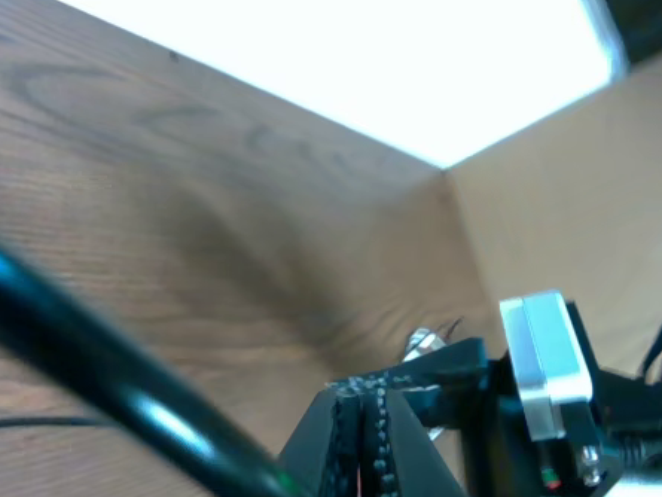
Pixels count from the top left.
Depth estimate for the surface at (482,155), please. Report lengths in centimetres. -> Its depth is about 94.9 centimetres.
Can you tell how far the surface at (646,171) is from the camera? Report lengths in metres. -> Maybe 0.763 metres.
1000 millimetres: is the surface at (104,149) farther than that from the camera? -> No.
